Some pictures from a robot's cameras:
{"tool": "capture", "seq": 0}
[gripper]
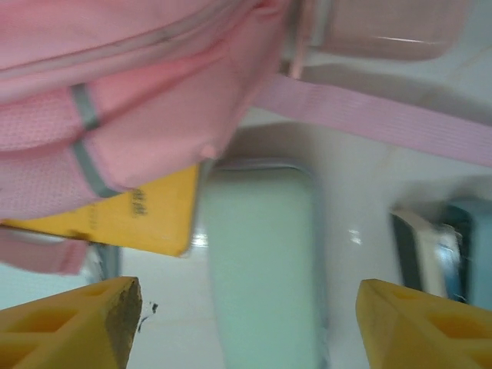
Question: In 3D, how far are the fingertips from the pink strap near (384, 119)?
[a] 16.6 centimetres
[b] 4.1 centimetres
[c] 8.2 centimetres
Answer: a

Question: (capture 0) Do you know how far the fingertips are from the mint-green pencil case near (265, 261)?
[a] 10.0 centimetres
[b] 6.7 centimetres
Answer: a

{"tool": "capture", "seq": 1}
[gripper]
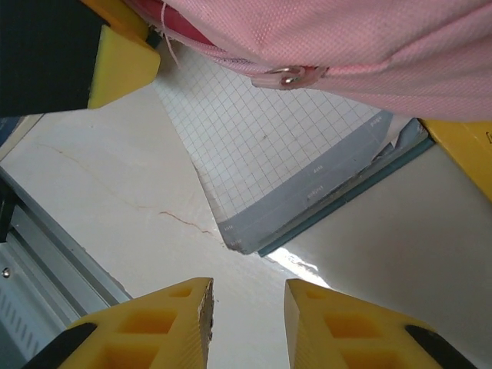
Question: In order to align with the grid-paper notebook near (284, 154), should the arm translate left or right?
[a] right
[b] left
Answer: a

